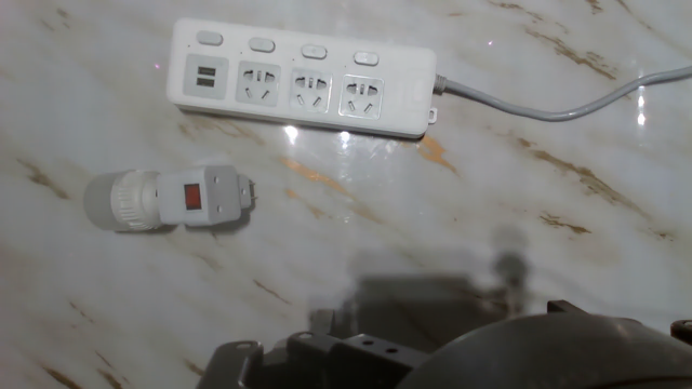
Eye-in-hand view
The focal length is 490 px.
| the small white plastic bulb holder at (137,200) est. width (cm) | 4 |
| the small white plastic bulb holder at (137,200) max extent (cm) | 13 |
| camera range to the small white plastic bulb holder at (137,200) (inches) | 15 |
